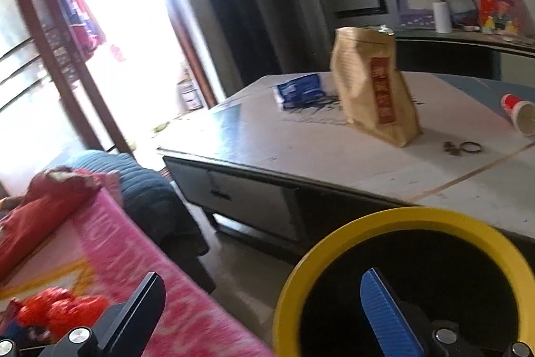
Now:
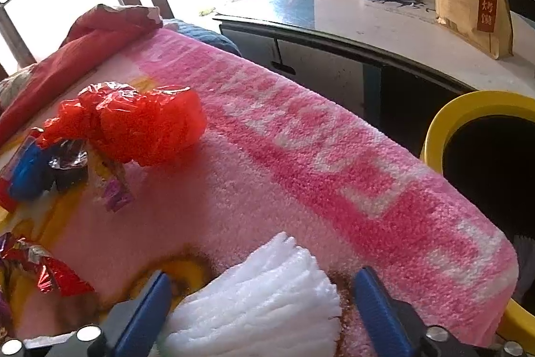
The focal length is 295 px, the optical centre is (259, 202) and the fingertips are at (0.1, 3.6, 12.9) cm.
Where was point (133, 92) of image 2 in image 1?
[68, 301]
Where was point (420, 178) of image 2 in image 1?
[235, 353]
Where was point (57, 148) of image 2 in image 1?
[31, 323]
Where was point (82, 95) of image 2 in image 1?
[38, 298]
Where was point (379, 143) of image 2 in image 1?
[213, 328]
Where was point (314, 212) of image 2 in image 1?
out of view
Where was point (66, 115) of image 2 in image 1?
[31, 309]
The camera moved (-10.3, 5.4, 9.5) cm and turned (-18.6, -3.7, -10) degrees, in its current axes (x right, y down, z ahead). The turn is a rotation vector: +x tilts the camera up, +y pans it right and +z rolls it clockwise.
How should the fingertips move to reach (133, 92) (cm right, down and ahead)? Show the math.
Same point in image 1: (68, 301)
Lens distortion: too large to triangulate
Depth by eye ≈ 16.6 cm
Right of the camera ≈ -8.0 cm
Down from the camera ≈ -7.0 cm
Offset = (right, down, depth) − fingertips = (-8.0, -7.0, 16.6) − (0.1, 3.6, 12.9) = (-8.1, -10.6, 3.7) cm
Would the fingertips close on that exact spot? no
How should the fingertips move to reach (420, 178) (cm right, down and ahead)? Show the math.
Same point in image 1: (235, 353)
Lens distortion: too large to triangulate
Depth by eye ≈ 13.7 cm
Right of the camera ≈ 8.4 cm
Down from the camera ≈ -1.3 cm
Offset = (right, down, depth) − fingertips = (8.4, -1.3, 13.7) − (0.1, 3.6, 12.9) = (8.3, -4.9, 0.8) cm
Would the fingertips close on that exact spot? no
